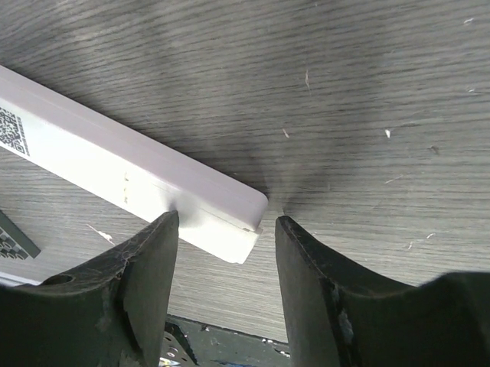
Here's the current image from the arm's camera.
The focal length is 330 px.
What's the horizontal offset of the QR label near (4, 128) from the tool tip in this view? 4.1 inches to the left.
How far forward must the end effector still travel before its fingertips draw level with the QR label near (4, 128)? Close to 1.4 inches.
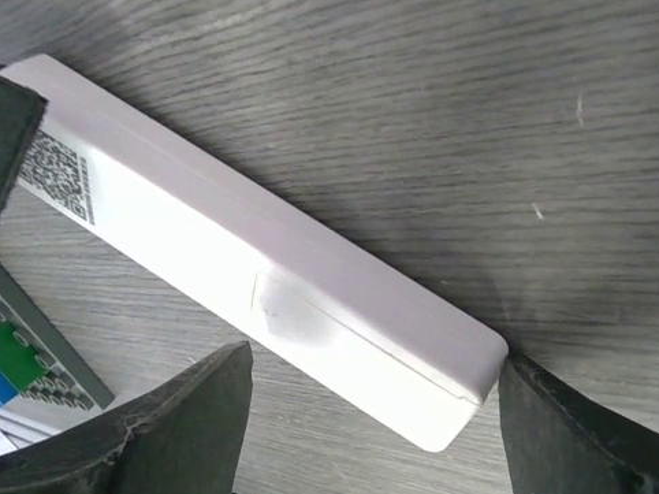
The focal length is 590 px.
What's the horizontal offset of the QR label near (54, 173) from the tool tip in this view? 3.4 inches to the left.
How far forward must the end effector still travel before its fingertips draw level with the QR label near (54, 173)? Close to 1.7 inches.
